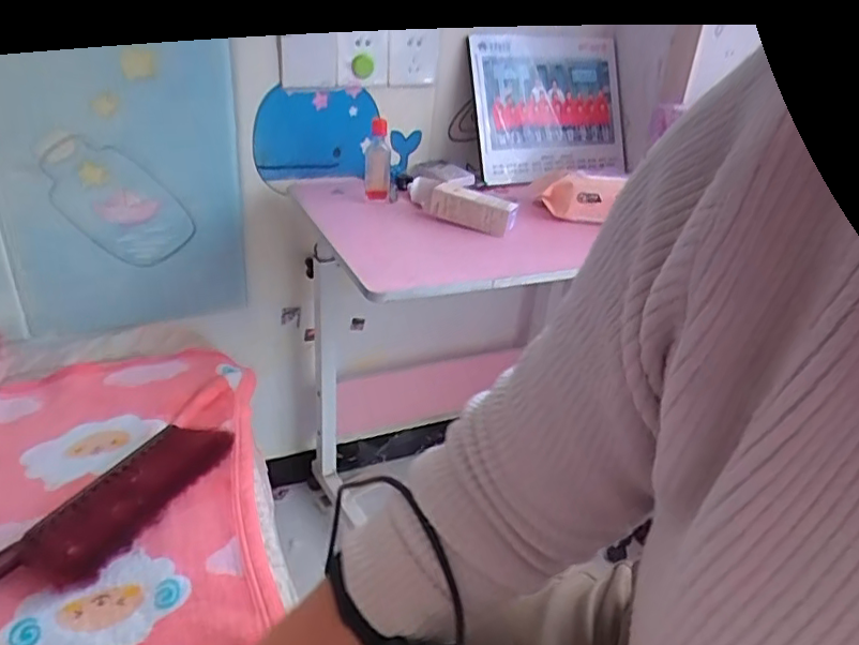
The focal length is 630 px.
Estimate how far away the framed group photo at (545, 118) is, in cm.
113.9
